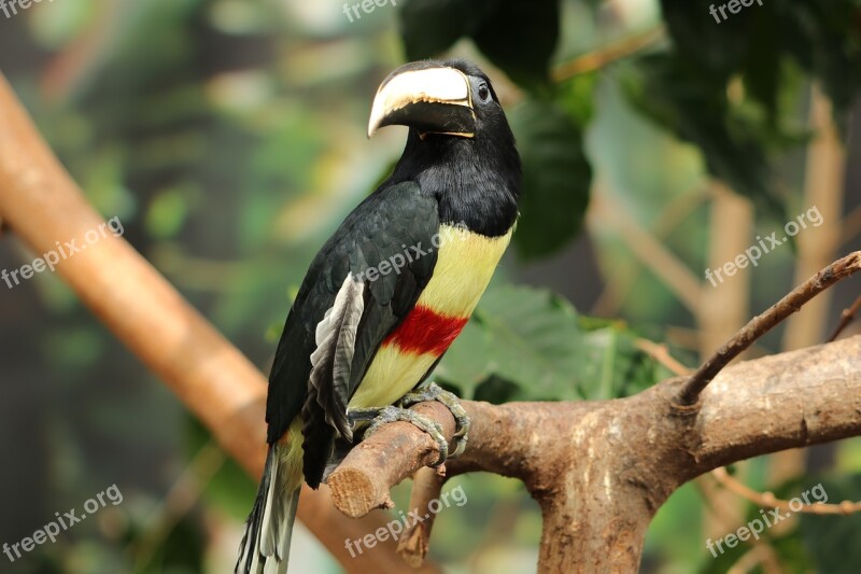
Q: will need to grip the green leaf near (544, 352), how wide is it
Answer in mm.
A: 74
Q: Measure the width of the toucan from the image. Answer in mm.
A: 93
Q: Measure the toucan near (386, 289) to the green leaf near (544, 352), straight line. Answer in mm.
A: 193
